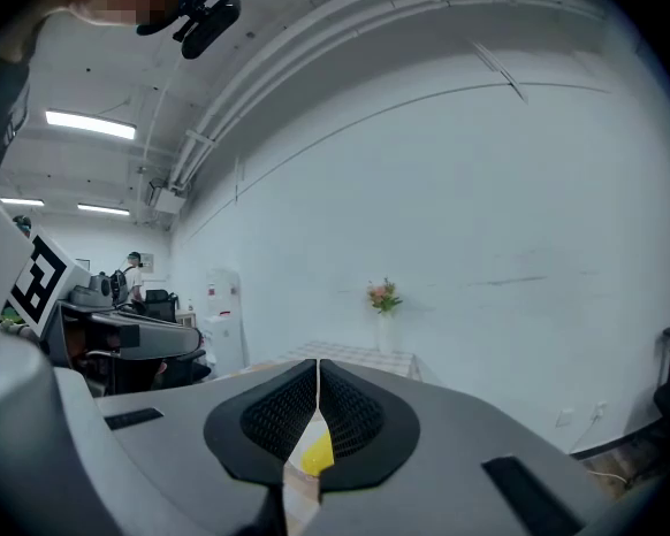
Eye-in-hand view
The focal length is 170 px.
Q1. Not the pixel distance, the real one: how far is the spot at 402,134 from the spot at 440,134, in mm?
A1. 206 millimetres

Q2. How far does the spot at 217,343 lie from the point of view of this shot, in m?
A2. 1.334 metres

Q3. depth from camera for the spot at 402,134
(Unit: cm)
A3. 81.3 centimetres

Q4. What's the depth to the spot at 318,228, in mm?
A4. 1085 millimetres

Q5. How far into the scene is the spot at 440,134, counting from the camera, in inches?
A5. 27.9 inches

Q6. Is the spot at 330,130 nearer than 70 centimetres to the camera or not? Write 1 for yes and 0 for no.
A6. 0

